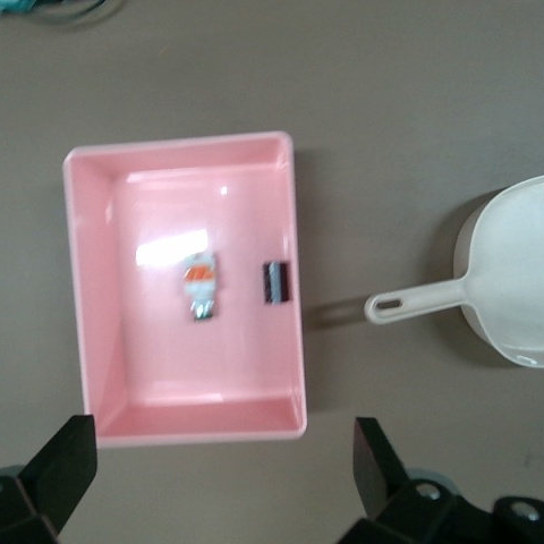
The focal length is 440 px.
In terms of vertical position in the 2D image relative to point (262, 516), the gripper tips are further up.
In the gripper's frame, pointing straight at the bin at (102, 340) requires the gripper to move down.
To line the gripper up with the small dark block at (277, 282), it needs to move 0.039 m to the right.
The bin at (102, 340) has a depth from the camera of 0.518 m.
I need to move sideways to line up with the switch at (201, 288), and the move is 0.056 m to the left.
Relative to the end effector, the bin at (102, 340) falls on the left.
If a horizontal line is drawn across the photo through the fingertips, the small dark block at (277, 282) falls above it.
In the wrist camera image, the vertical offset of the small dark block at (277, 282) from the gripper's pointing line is 0.022 m up.
